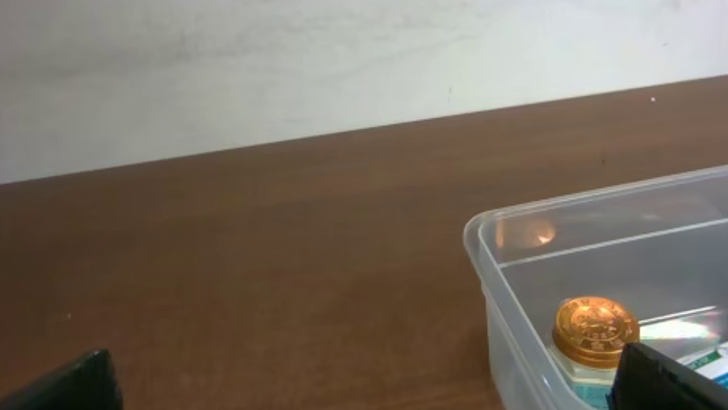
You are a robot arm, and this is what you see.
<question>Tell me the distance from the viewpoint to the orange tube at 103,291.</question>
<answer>I can't spot any orange tube.</answer>
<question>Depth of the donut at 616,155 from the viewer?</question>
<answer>I'd need a view that shows the donut, and this one doesn't.</answer>
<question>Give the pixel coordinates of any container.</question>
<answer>496,303</answer>
